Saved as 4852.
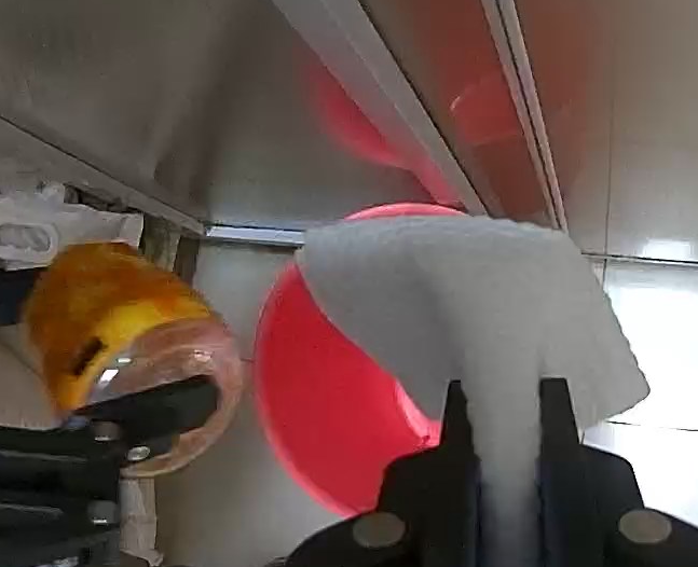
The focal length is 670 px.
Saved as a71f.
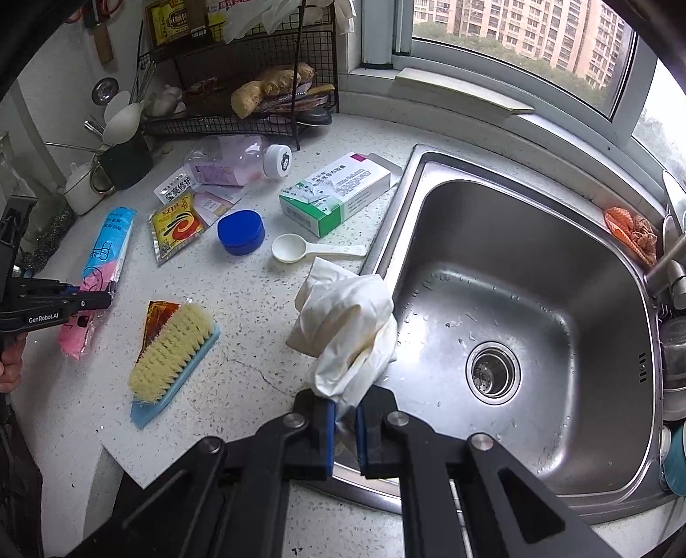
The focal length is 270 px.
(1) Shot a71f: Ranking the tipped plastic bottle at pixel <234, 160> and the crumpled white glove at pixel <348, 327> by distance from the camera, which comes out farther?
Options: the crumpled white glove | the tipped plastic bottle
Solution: the tipped plastic bottle
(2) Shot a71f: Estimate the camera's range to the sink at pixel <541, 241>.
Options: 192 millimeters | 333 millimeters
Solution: 333 millimeters
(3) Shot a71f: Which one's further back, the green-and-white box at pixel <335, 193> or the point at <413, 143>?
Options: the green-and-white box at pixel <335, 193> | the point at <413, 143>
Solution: the point at <413, 143>
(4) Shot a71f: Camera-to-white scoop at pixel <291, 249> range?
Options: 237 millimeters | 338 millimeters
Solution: 237 millimeters
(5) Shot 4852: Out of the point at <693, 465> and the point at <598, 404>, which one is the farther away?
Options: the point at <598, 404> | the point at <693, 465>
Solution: the point at <693, 465>
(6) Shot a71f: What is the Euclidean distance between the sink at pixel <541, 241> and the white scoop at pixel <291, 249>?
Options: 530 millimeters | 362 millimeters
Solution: 362 millimeters
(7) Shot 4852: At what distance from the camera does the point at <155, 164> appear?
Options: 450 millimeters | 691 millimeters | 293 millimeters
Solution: 450 millimeters
